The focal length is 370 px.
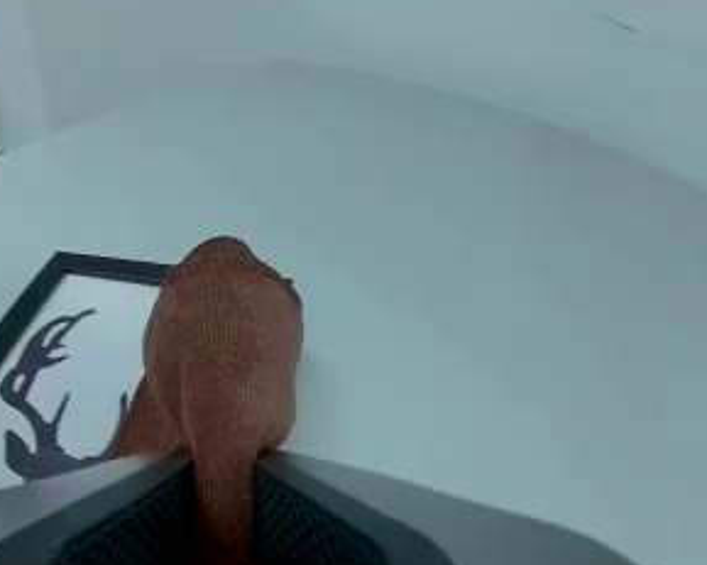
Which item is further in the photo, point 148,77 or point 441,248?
point 148,77

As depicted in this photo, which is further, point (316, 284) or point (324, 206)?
point (324, 206)

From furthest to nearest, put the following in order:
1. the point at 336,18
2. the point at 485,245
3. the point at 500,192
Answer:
1. the point at 336,18
2. the point at 500,192
3. the point at 485,245

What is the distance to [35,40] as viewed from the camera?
1.05m

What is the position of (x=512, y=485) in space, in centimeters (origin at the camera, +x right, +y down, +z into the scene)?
(7.6, 9.0, 16.1)

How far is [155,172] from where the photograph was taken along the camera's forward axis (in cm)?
28.6

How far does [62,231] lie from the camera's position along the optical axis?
0.667 ft

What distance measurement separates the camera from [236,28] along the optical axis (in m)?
0.83

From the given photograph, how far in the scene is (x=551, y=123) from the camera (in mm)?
745

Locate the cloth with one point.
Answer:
(226, 346)

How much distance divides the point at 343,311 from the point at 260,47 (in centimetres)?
91.8

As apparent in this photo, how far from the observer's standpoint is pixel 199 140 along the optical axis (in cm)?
35.1

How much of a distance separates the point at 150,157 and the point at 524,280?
34.1 centimetres

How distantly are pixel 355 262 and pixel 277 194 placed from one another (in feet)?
0.32

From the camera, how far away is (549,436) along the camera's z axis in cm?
18.5

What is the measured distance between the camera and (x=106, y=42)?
0.97 m

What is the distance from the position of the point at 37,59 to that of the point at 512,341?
2.02m

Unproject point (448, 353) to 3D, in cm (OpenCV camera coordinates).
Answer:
(5.3, 3.9, 21.0)
